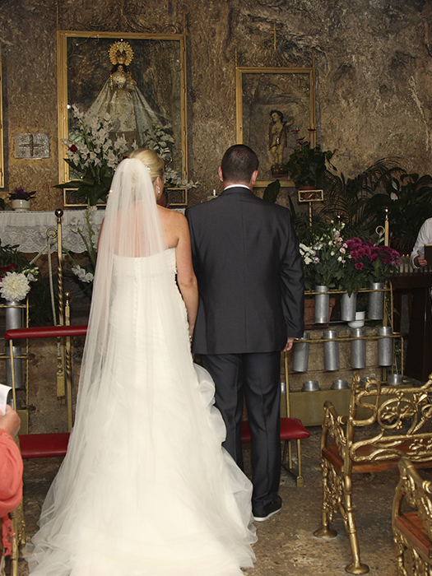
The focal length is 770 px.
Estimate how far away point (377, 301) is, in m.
6.656
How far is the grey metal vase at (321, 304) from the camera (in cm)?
648.8
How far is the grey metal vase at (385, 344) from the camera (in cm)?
650.4
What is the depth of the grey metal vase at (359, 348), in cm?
649.6
